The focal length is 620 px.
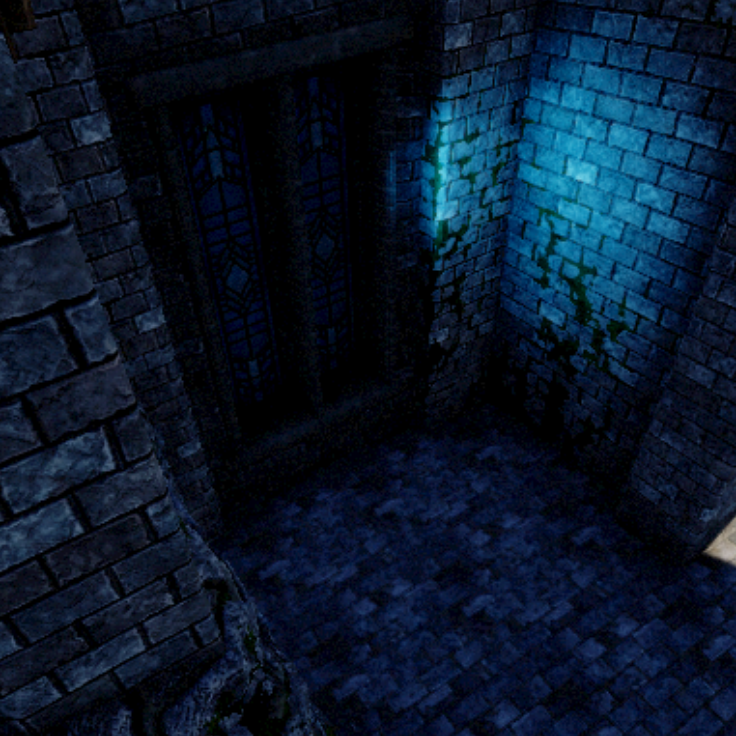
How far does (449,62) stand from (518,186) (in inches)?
67.2

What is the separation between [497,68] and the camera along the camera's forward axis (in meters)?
5.76

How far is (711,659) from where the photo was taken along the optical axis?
5669mm

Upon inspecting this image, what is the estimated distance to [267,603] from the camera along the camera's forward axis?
608 centimetres

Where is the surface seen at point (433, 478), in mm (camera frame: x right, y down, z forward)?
(752, 1347, 7404)

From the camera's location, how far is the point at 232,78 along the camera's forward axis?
4554 mm

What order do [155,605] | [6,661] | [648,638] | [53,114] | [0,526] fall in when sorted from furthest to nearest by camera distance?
[648,638] > [53,114] > [155,605] > [6,661] > [0,526]

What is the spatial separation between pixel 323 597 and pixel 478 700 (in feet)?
5.66

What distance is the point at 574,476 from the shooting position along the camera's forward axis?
7.40 metres

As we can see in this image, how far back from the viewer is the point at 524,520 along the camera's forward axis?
22.6ft

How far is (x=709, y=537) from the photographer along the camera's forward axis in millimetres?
6378

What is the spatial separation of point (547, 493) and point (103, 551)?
6.11 metres

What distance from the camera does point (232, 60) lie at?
450 cm

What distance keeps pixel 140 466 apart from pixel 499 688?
4822mm

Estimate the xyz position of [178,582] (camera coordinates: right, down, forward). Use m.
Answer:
(-0.70, 0.79, 2.16)

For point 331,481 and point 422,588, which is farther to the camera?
point 331,481

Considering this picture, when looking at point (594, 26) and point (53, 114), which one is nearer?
point (53, 114)

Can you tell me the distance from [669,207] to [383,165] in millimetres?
2422

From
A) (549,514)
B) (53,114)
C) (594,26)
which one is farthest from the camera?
(549,514)

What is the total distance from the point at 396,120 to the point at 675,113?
2188 mm

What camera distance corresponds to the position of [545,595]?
616 centimetres

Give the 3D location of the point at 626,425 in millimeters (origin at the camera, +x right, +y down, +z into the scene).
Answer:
(2650, 640, 6688)

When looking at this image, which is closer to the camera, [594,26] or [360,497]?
[594,26]
